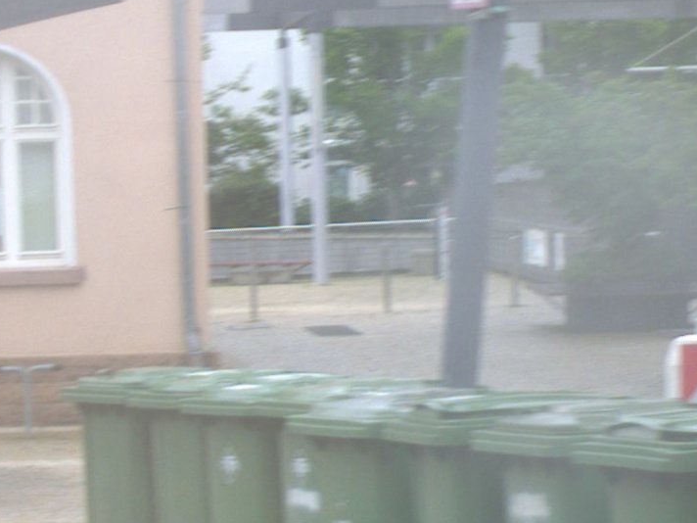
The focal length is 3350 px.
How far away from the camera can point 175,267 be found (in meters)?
30.3

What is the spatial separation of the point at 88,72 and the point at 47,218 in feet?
4.53

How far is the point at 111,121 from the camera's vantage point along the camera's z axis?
99.1ft

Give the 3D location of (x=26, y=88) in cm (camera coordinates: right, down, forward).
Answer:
(-293, -156, 3050)

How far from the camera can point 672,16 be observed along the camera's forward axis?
70685 mm

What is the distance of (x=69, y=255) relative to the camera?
30.7m

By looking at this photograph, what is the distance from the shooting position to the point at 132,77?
3022 centimetres

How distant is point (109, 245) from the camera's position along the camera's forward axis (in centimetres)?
3027

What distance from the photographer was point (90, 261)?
100 ft

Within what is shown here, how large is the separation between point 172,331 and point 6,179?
81.8 inches

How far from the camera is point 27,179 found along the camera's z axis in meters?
30.6

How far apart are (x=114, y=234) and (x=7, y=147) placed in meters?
1.26

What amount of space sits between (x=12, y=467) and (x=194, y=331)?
4.74m

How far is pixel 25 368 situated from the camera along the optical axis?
3013 cm

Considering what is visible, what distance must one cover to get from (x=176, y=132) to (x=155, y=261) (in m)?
1.17

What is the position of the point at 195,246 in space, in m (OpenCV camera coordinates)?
(-1.39, -0.14, 30.35)

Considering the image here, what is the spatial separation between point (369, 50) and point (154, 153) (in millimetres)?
42585

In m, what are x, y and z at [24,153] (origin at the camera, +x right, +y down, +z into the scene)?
(-2.96, -0.98, 30.63)
